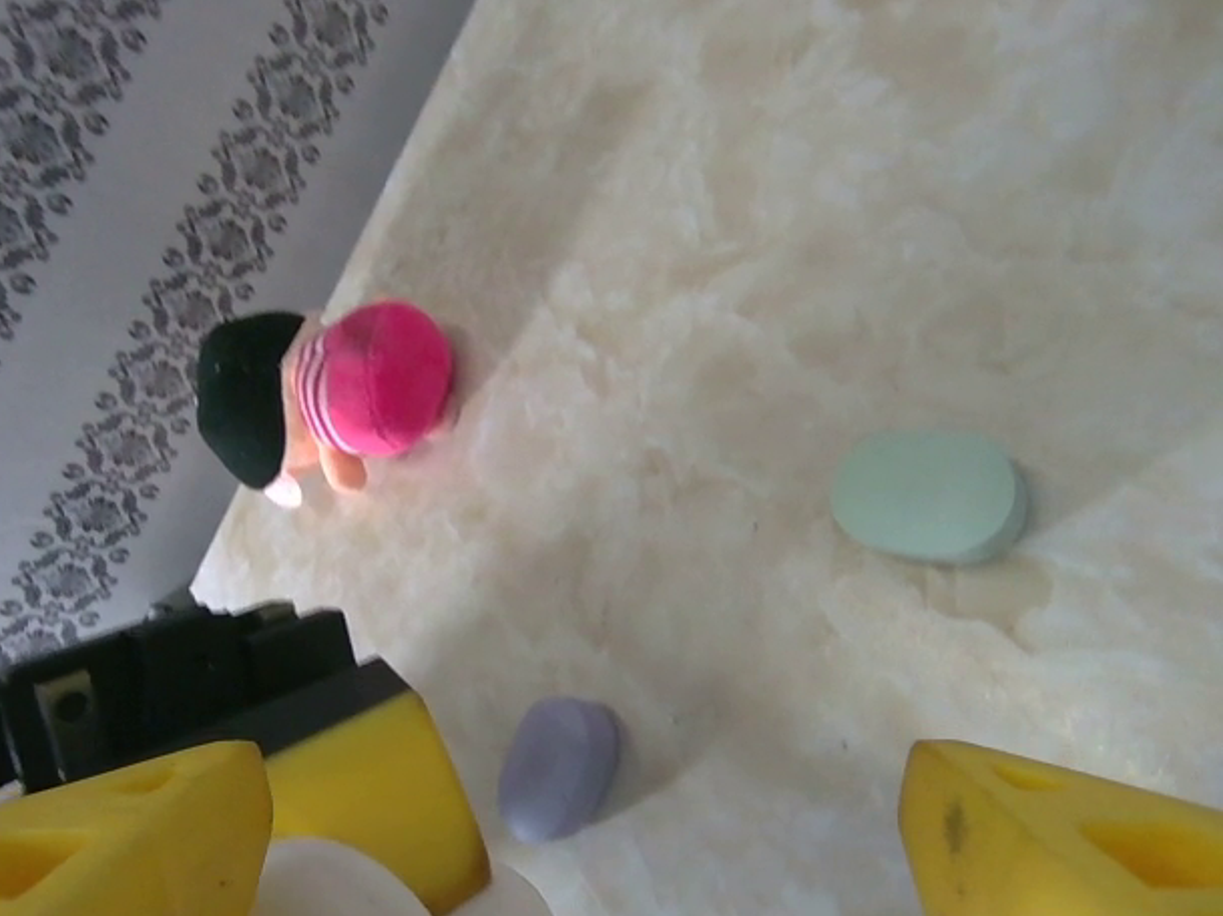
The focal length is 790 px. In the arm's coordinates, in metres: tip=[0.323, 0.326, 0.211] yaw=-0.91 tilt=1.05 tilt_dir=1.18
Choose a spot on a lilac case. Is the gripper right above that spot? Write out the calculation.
Lilac case: pixel (565, 754)
Where the gripper would land: (1018, 801)
Error right in the image ~ -0.154 m
Error up in the image ~ 0.020 m
Image right, in the arm's axes = (cos(yaw), sin(yaw)) = (cos(-0.91), sin(-0.91)) = (0.614, -0.790)
Image up, in the arm's axes = (-sin(yaw), cos(yaw)) = (0.790, 0.614)
Move = error right * image right + error up * image up = -0.154 * (0.614, -0.790) + 0.020 * (0.790, 0.614) = (-0.079, 0.134) m
New position = tip + move = (0.323, 0.326) + (-0.079, 0.134) = (0.244, 0.460) m
Distance to move = sqrt((-0.079)**2 + 0.134**2) = 0.156 m
Lined up (within 0.02 m)? 0.156 >= 0.02, so no
